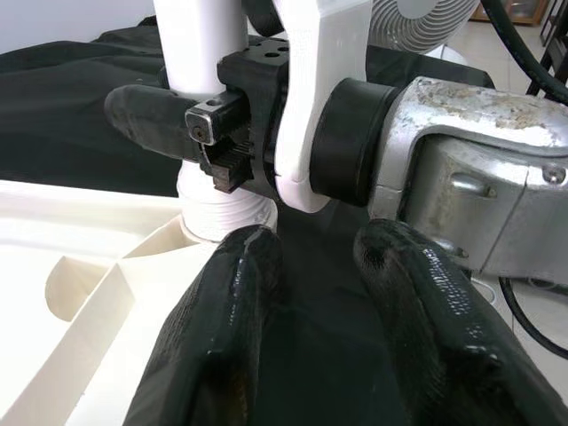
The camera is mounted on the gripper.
Out of point (195, 312) and point (355, 48), which is closer in?
Answer: point (195, 312)
how far away is point (283, 127) from the camera in this shot
(Unit: millimeters)
Answer: approx. 118 mm
Between point (323, 58) and point (125, 257), which is further from where the shot was taken?
Answer: point (125, 257)
At what distance from the camera does point (368, 285) appear? (Unit: millimeters)
Answer: approx. 93 mm
How far into the scene is point (410, 140), counting from the camera? (Unit: millimeters)
Answer: approx. 102 mm
